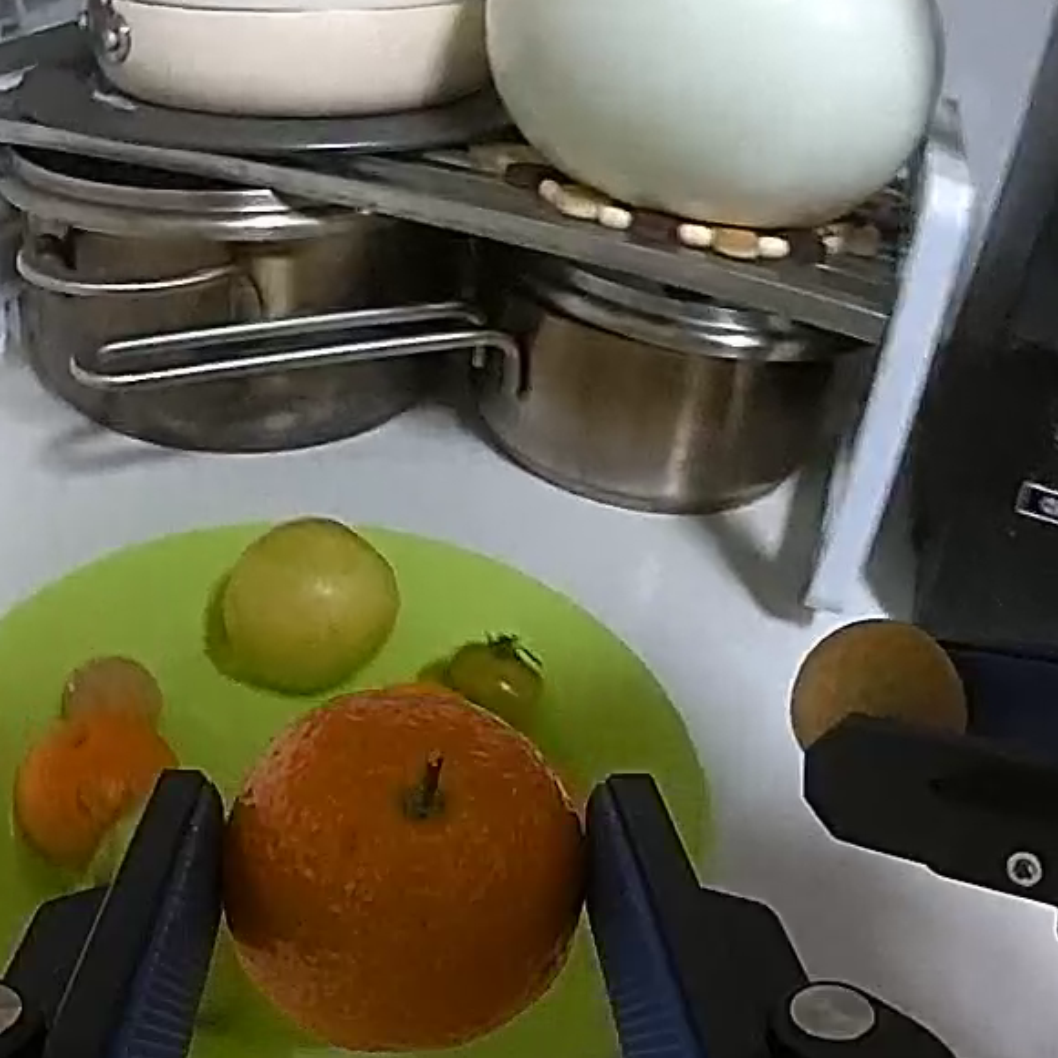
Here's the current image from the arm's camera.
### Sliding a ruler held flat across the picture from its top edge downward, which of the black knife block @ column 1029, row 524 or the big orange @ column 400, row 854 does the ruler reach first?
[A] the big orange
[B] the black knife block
B

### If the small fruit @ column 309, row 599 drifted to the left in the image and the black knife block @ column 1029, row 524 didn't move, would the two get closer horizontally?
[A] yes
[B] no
B

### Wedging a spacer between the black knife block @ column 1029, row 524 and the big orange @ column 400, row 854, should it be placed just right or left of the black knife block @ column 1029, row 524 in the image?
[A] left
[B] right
A

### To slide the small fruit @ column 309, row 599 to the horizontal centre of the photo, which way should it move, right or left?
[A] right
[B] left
A

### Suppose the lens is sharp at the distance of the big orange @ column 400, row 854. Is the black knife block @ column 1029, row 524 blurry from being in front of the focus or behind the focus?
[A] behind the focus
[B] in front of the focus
A

